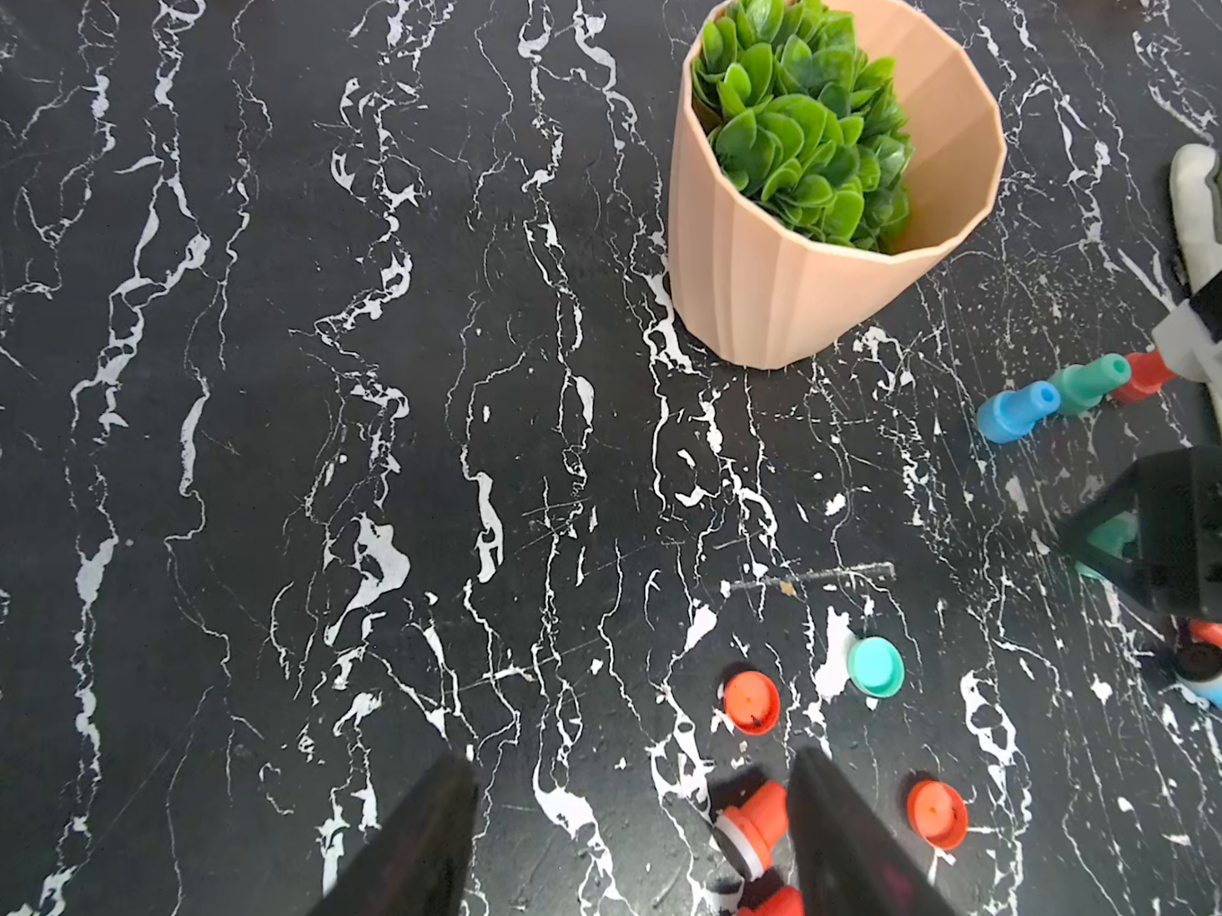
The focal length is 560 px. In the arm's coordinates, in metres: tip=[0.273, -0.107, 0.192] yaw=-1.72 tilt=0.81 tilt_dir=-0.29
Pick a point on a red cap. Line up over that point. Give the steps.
Red cap: pixel (751, 703)
Going straight down, the gripper lands at: (583, 710)
Error right in the picture ≈ 0.081 m
Error up in the picture ≈ 0.002 m
Picture right, in the arm's axes = (cos(yaw), sin(yaw)) = (cos(-1.72), sin(-1.72)) = (-0.149, -0.989)
Picture up, in the arm's axes = (-sin(yaw), cos(yaw)) = (0.989, -0.149)
Move = error right · picture right + error up · picture up = 0.081 · (-0.149, -0.989) + 0.002 · (0.989, -0.149) = (-0.010, -0.080) m
Goal = tip + move = (0.273, -0.107) + (-0.010, -0.080) = (0.263, -0.187) m
Length of the move = √((-0.010)² + (-0.080)²) = 0.081 m
Lined up to begin with (within 0.02 m)? 0.081 ≥ 0.02, so no
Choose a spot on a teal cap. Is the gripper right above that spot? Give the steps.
Teal cap: pixel (874, 661)
Going straight down, the gripper lands at: (583, 710)
Error right in the picture ≈ 0.144 m
Error up in the picture ≈ 0.020 m
Picture right, in the arm's axes = (cos(yaw), sin(yaw)) = (cos(-1.72), sin(-1.72)) = (-0.149, -0.989)
Picture up, in the arm's axes = (-sin(yaw), cos(yaw)) = (0.989, -0.149)
Move = error right · picture right + error up · picture up = 0.144 · (-0.149, -0.989) + 0.020 · (0.989, -0.149) = (-0.002, -0.145) m
Goal = tip + move = (0.273, -0.107) + (-0.002, -0.145) = (0.271, -0.252) m
Length of the move = √((-0.002)² + (-0.145)²) = 0.145 m
Lined up (within 0.02 m)? 0.145 ≥ 0.02, so no
